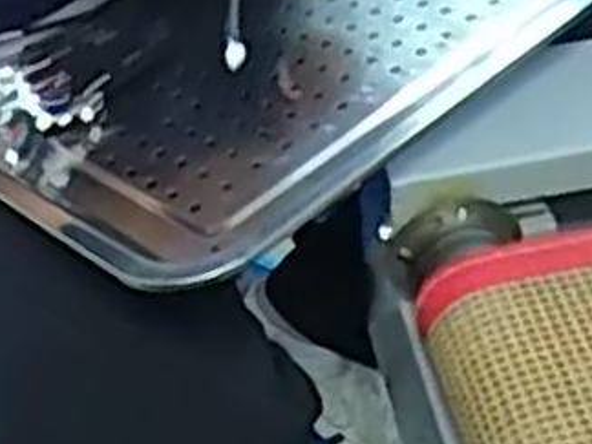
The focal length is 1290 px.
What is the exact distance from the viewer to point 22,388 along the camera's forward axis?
0.61 m

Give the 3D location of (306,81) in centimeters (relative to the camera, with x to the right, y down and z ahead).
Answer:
(0.5, -7.4, 67.7)

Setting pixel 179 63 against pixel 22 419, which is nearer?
pixel 22 419

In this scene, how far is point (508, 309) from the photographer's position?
54.4 centimetres

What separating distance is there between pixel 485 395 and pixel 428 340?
0.144 feet

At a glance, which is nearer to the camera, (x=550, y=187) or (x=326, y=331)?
(x=550, y=187)

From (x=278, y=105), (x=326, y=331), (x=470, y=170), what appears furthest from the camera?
(x=326, y=331)

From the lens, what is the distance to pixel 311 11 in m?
0.73

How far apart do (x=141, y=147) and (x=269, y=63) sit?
86 millimetres

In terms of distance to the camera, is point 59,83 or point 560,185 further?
point 59,83

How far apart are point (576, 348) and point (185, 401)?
0.18 metres

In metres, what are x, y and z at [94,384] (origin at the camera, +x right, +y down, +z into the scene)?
(-0.094, 0.076, 0.603)

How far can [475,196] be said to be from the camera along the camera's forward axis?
0.59 meters

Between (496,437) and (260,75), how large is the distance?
251 millimetres

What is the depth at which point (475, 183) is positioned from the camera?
1.949 feet

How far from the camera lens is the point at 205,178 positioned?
624 mm

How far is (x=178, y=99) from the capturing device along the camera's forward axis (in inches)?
26.81

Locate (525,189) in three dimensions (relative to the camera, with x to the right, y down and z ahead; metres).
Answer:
(0.108, -0.016, 0.606)

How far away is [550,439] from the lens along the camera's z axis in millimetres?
508

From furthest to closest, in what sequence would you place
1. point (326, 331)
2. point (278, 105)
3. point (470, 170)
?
point (326, 331) → point (278, 105) → point (470, 170)

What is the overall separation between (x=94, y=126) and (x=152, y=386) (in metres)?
0.16

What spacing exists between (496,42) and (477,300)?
6.62 inches

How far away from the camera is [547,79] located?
645mm
